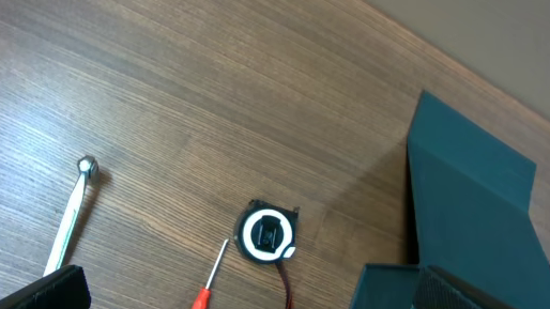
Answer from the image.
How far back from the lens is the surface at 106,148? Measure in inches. Depth: 12.4 inches.
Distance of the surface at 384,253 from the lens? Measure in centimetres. The surface at 384,253 sits about 38.6 centimetres away.
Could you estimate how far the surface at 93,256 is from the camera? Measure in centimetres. Roughly 28.9 centimetres from the viewpoint.
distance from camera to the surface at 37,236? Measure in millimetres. Looks like 278 millimetres.
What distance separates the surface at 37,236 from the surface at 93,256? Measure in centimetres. ~4.8 centimetres
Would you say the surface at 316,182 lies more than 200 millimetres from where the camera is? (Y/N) Y
